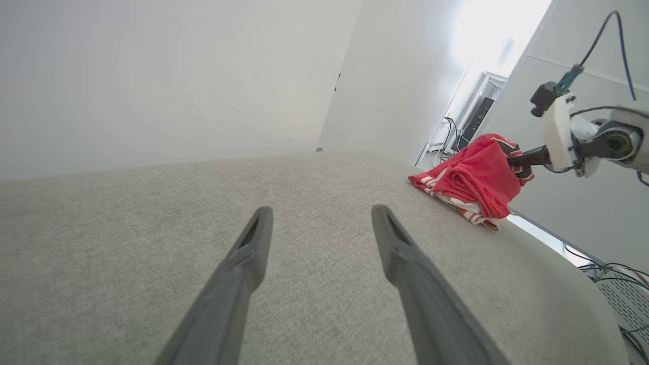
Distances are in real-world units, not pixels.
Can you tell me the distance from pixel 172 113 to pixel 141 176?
192 millimetres

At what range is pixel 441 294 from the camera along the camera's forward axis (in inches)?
2.50

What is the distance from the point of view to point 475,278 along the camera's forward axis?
245mm

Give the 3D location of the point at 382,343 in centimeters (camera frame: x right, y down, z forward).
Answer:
(3.7, 10.7, 15.4)

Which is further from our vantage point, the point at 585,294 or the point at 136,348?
the point at 585,294

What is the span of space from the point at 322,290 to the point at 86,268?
144 mm

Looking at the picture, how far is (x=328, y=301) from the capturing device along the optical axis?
16.7 cm

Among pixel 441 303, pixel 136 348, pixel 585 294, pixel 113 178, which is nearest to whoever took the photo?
pixel 441 303

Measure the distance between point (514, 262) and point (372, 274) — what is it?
0.736 ft

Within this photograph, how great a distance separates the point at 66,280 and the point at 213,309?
0.135 metres

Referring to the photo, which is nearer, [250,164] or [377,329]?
[377,329]

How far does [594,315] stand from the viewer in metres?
0.265

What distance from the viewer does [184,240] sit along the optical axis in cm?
17.6

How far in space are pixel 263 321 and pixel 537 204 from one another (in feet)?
3.967

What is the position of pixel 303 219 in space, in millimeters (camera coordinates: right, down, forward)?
(-18, 43, 236)

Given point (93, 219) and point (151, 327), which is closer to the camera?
point (151, 327)

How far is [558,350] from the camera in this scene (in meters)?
0.204

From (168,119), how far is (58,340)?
34.6 cm

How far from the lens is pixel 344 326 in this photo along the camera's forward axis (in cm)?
15.6

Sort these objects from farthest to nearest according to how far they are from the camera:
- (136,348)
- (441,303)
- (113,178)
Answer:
(113,178)
(136,348)
(441,303)

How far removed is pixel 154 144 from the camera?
1.271ft

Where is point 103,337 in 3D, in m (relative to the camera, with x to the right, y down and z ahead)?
(-0.105, 0.078, 0.112)

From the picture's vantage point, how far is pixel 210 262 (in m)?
0.166
